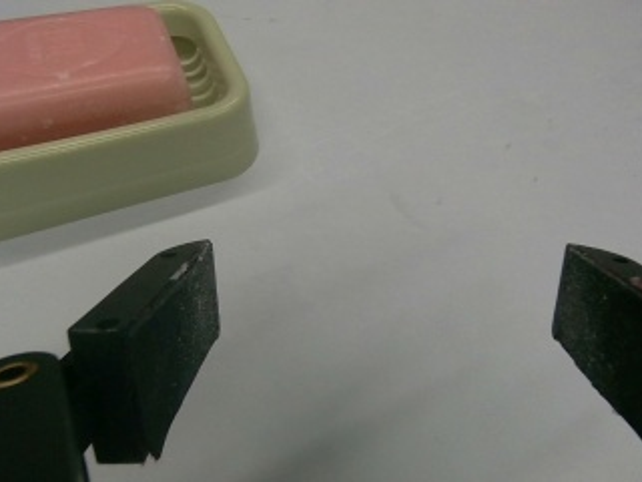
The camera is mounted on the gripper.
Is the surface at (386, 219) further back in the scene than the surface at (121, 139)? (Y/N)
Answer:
Y
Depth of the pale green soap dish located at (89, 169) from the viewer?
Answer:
6.2 inches
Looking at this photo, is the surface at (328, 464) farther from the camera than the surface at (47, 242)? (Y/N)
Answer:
N
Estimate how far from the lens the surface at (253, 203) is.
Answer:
7.1 inches
